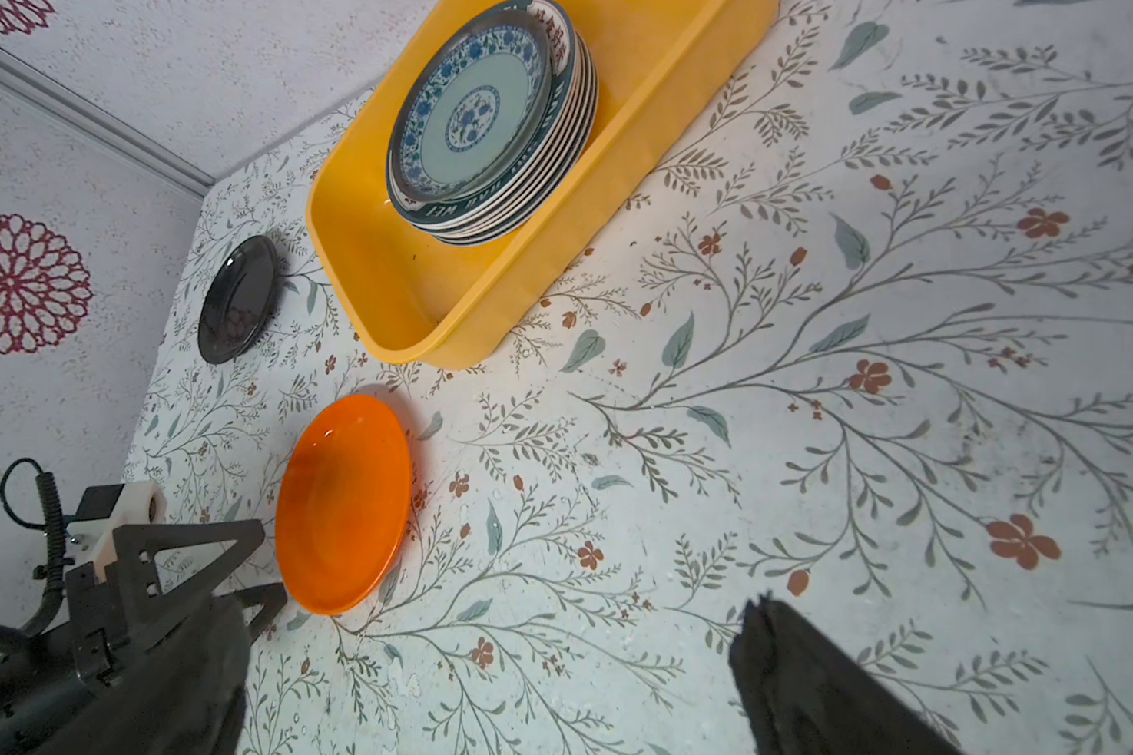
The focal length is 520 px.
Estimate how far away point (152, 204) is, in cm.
80.7
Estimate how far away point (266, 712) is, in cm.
38.9
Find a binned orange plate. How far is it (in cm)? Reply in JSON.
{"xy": [346, 481], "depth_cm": 41.6}
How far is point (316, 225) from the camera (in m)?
0.435
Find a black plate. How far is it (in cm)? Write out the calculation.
Position in the image: (239, 302)
Edge pixels: (211, 363), (269, 240)
Span in the image = √((269 − 211)² + (363 − 240)²) = 136 px
True span ≈ 14.7 cm
Depth = focal length × true span ÷ span in the image = 520 × 14.7 ÷ 136 = 56.2 cm
